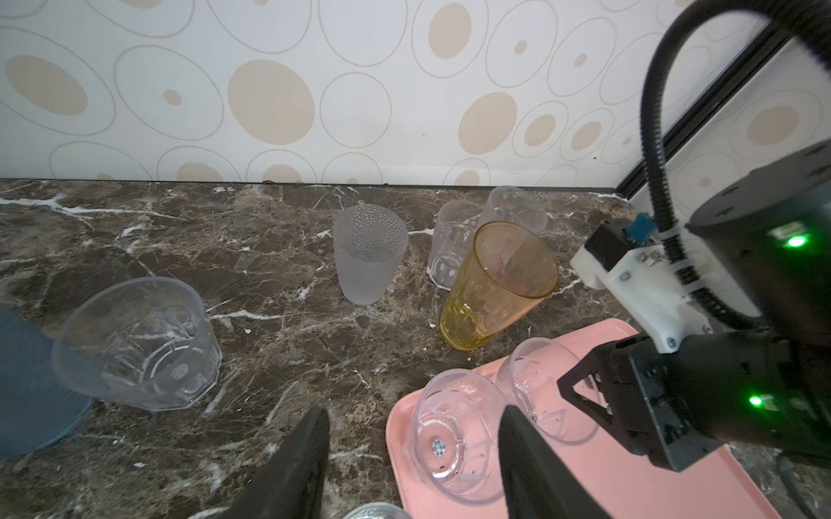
Imagine looking back at the camera from the far side of the scene. Would the tall amber-yellow translucent tumbler at 503,289 be on your right or left compared to the frosted whitish dimpled tumbler at 370,235?

left

After rotating the image 180 degrees, does the tall amber-yellow translucent tumbler at 503,289 appear to the left of the frosted whitish dimpled tumbler at 370,235?

yes

